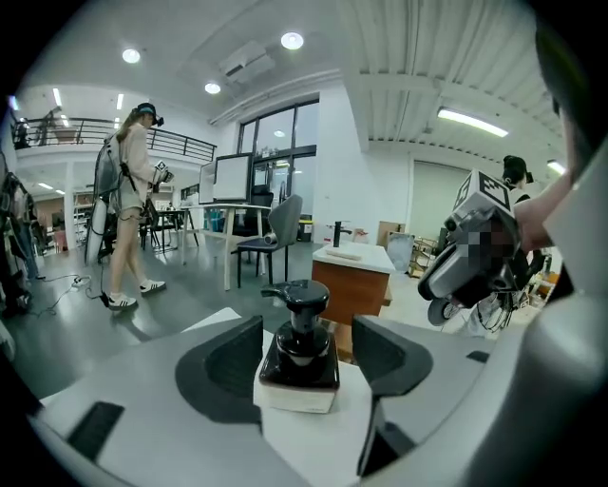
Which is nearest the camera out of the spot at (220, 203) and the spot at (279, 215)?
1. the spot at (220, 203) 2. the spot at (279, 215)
2.
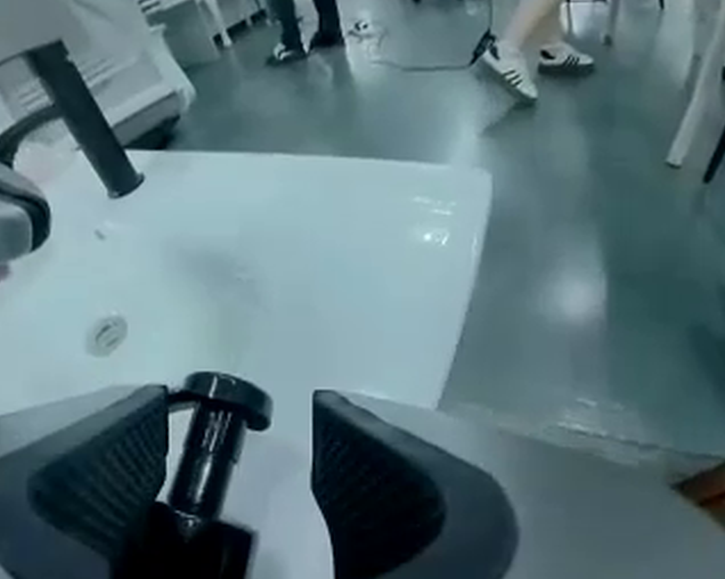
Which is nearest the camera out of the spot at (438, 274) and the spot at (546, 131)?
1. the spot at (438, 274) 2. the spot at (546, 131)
1.
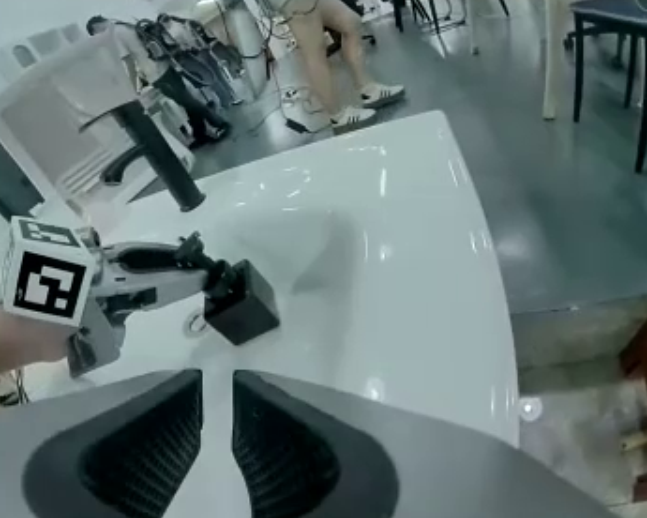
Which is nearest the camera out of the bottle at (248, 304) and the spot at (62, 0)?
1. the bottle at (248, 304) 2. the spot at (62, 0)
1.
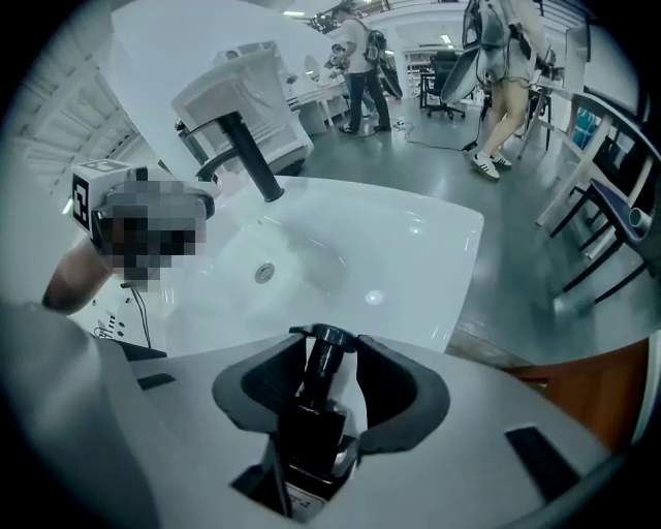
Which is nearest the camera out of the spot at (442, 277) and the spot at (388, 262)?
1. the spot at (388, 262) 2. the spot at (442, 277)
2.
